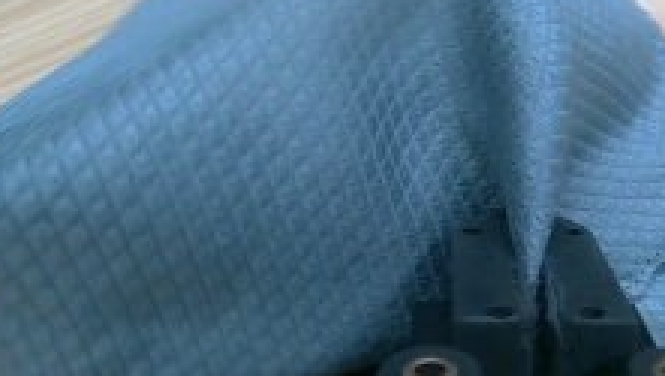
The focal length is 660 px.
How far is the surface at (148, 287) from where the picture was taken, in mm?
84 millimeters.
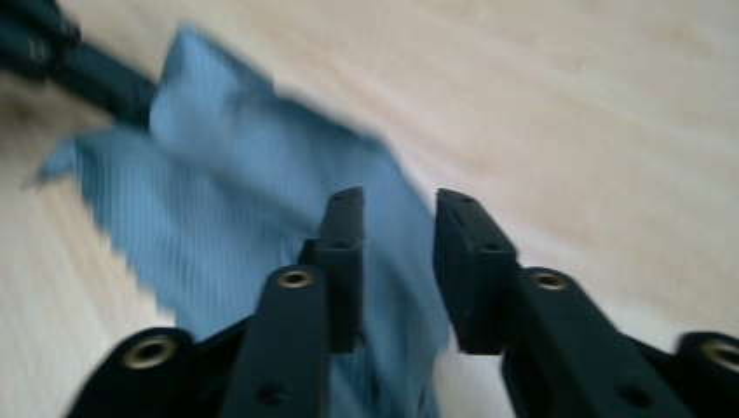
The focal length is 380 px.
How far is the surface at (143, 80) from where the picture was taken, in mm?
182 millimeters.
